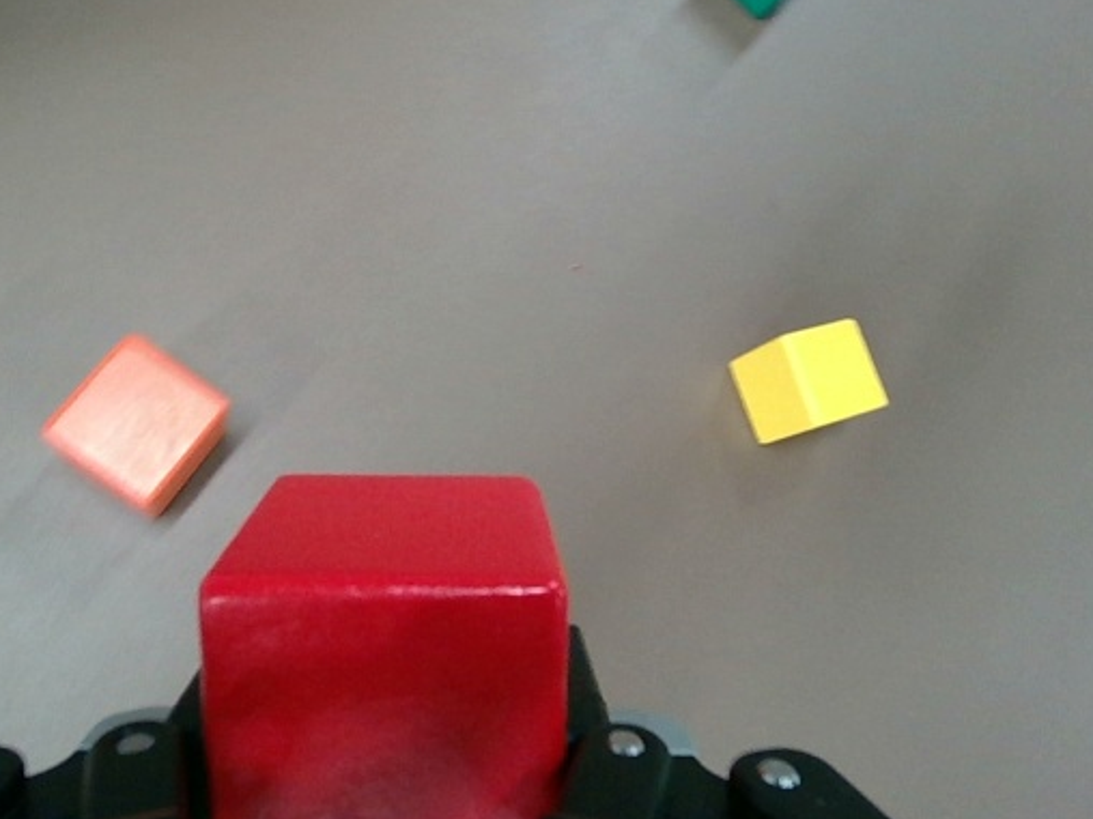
**Question:** Imagine the robot picked up the yellow block at [814, 377] and placed it at the red block at [384, 613]. Would it have moved the object closer to the camera or farther from the camera?
Options: farther | closer
**Answer:** closer

**Question:** In the picture, would the red block at [384, 613] be moved right or left to get to the yellow block at [814, 377]?
Options: left | right
**Answer:** right

**Question:** For the yellow block at [814, 377] to end up at the orange block at [143, 420], does it shift right or left?
Options: right | left
**Answer:** left

**Question:** With fingers that open to 2 centimeters, is the yellow block at [814, 377] narrow enough for the gripper to close around it?
Options: Yes | No
**Answer:** No

**Question:** Is the width of the orange block at [143, 420] shorter than 8.8 centimeters?
Options: Yes | No
**Answer:** Yes

